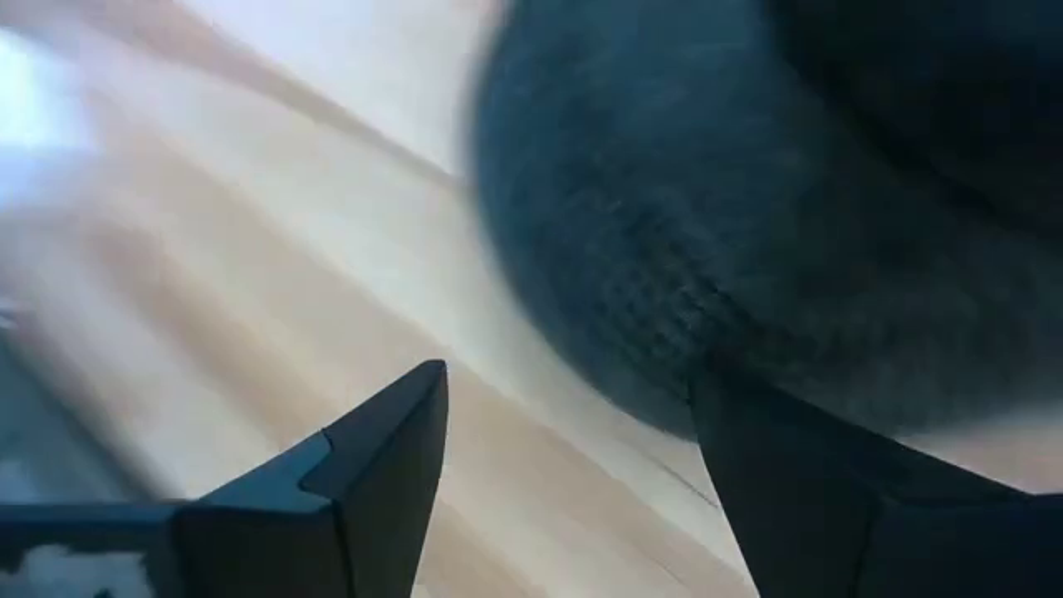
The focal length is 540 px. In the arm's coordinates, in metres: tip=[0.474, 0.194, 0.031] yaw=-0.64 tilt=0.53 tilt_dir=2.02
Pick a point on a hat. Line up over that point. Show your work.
Hat: pixel (779, 183)
Going straight down, the gripper lands at: (623, 361)
Offset right in the image ≈ 0.033 m
Offset up in the image ≈ 0.042 m
Image right, in the arm's axes = (cos(yaw), sin(yaw)) = (cos(-0.64), sin(-0.64)) = (0.802, -0.597)
Image up, in the arm's axes = (-sin(yaw), cos(yaw)) = (0.597, 0.802)
Move = offset right × image right + offset up × image up = 0.033 × (0.802, -0.597) + 0.042 × (0.597, 0.802) = (0.052, 0.014) m
New position = tip + move = (0.474, 0.194) + (0.052, 0.014) = (0.526, 0.208) m
Length of the move = √(0.052² + 0.014²) = 0.054 m
Lined up to begin with (within 0.02 m)? 0.054 ≥ 0.02, so no
